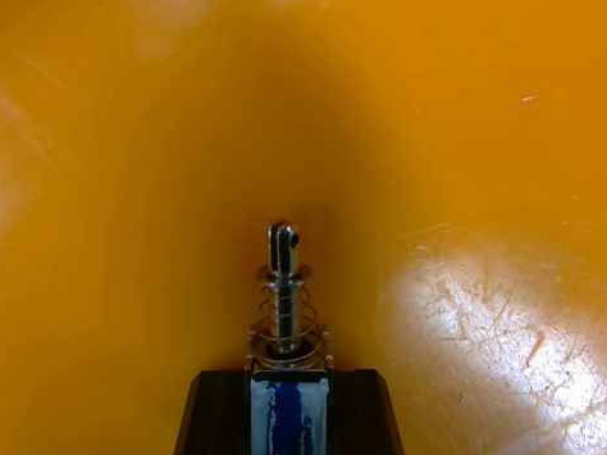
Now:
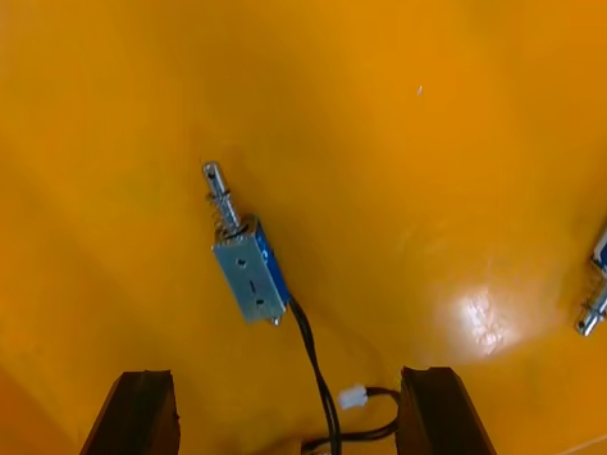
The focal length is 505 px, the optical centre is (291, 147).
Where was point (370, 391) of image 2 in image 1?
out of view
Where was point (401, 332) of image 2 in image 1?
out of view
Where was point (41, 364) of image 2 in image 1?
out of view
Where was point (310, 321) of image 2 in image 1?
out of view
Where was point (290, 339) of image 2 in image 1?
out of view
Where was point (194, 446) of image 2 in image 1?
out of view
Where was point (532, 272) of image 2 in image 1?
out of view
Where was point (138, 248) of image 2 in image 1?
out of view
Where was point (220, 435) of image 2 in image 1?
out of view
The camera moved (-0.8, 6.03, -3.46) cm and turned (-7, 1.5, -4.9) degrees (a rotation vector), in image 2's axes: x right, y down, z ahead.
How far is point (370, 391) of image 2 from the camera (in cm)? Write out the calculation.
Match in image 1: out of view, so can't triangulate
Depth by eye ≈ 16.6 cm
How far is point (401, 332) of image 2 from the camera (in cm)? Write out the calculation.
Match in image 1: out of view, so can't triangulate
Depth by eye ≈ 18.0 cm
